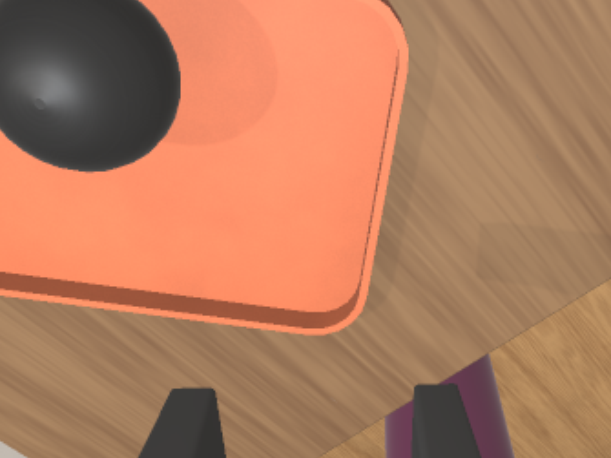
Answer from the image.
Depth-wise, which is further back, the tray at (225, 170) or the ball at (77, 72)? tray
Is pixel (168, 380) nearer to the point the photo was taken from than pixel (544, 24)? No.
depth of pixel (507, 152)
Measure in cm. 21.8
Depth comparison between pixel (431, 374) and pixel (456, 103): which is farther? pixel (431, 374)
Is pixel (475, 137) in excess of 29 centimetres from the lens? No.
Report the point-to-point distance between the tray at (225, 170) and pixel (431, 374). Measure in cm. 12.7
Distance between the ball at (77, 72) and pixel (475, 137) please
Measure in cm. 12.8
